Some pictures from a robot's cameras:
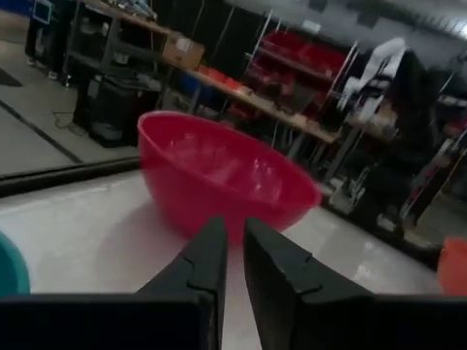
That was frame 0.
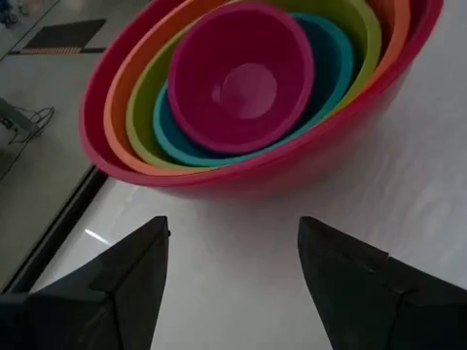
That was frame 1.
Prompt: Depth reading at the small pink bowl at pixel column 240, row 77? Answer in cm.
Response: roughly 26 centimetres

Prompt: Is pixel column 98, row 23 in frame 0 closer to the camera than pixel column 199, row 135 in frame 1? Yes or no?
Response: no

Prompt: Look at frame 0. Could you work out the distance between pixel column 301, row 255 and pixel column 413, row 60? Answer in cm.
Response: roughly 57 centimetres

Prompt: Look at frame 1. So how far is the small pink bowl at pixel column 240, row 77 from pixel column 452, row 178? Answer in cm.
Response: roughly 17 centimetres

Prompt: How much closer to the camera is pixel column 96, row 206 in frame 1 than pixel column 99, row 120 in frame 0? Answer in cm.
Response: 210 centimetres

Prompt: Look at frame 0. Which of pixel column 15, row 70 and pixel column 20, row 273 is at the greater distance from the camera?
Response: pixel column 15, row 70

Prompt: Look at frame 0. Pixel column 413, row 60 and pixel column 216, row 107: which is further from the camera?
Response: pixel column 216, row 107

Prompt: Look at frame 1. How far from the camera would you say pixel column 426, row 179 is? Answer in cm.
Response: roughly 23 centimetres

